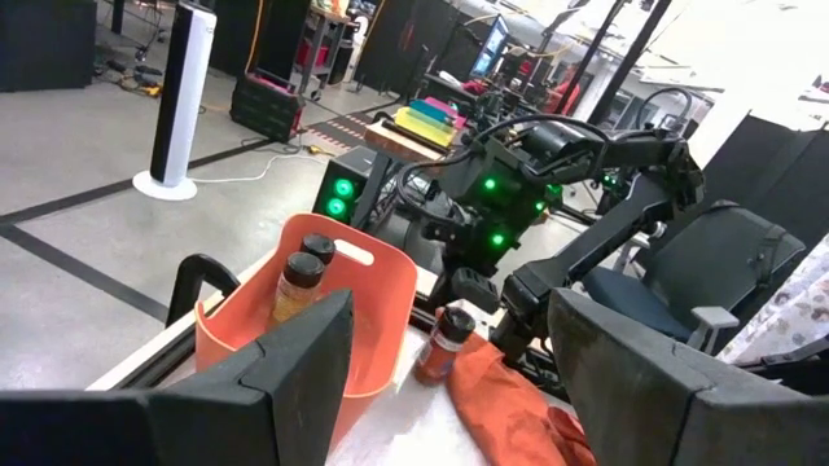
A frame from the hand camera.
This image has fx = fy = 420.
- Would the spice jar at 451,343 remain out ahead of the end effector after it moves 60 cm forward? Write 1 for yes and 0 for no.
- 0
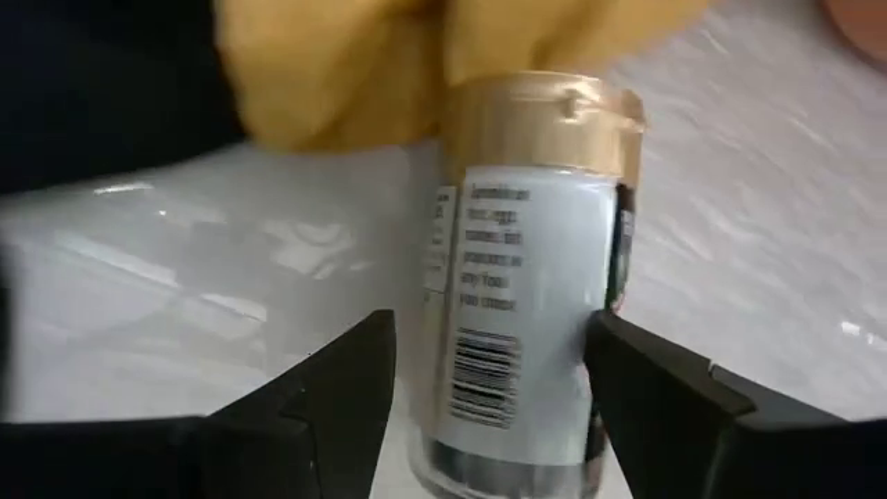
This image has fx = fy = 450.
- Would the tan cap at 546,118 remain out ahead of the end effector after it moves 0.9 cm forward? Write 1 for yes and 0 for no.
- 1
